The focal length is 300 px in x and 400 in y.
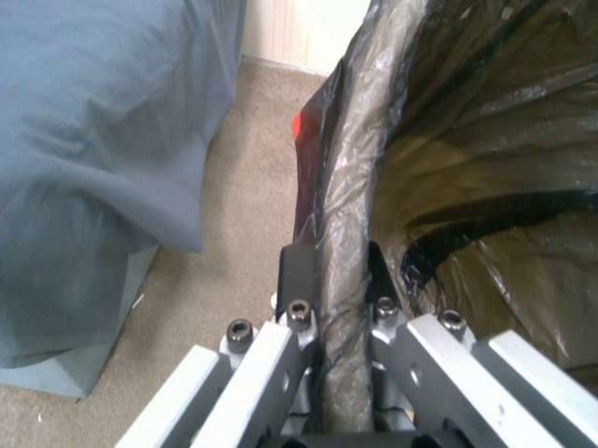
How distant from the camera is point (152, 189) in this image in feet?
1.001

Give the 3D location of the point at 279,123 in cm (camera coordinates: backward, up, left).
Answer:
(-70.6, 17.9, 4.4)

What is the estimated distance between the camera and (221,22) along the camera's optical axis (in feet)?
1.514

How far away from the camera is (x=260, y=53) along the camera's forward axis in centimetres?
86.9

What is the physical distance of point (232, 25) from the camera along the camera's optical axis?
0.528 metres

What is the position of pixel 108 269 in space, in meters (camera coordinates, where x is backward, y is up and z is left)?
(-0.294, -0.032, 0.185)

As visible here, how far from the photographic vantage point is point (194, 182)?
1.250 ft

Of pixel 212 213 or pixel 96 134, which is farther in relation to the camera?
pixel 212 213

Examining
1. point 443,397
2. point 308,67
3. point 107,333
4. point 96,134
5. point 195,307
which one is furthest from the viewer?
point 308,67

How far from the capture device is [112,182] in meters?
0.257

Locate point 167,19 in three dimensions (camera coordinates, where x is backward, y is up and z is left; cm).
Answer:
(-31.8, 16.4, 13.8)

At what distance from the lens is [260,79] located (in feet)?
2.599

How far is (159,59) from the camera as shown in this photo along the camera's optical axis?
298mm

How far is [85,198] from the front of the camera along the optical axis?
0.794ft

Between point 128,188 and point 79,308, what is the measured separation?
9.1cm

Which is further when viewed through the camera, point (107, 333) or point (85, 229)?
point (107, 333)

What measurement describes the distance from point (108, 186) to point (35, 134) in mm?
58

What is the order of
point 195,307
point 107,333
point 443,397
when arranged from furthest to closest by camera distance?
point 195,307 → point 107,333 → point 443,397

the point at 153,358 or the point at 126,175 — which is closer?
the point at 126,175

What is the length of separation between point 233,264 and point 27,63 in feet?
1.049

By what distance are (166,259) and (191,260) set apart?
0.040 m

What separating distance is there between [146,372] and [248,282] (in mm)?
166

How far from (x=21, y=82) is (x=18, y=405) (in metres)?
0.319
